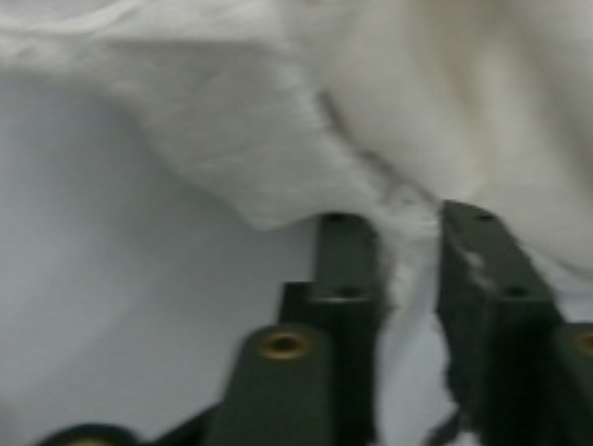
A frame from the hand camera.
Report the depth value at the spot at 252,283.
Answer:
0.146 m
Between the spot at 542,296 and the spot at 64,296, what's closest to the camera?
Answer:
the spot at 542,296
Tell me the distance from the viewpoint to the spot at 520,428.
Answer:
0.074 m
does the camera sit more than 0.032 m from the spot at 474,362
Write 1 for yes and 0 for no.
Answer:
1
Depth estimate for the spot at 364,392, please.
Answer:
0.080 m
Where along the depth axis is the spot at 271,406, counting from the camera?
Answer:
0.061 m
